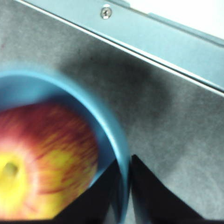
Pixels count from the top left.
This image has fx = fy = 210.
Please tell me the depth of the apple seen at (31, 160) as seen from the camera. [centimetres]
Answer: Roughly 10.7 centimetres.
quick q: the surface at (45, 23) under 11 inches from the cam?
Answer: Yes.
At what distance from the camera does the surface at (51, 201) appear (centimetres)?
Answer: Roughly 10.6 centimetres.
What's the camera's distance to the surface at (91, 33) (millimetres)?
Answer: Roughly 114 millimetres.
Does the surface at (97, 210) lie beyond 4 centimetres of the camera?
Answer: Yes.
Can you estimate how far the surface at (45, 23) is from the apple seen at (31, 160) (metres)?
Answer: Roughly 0.119 metres.
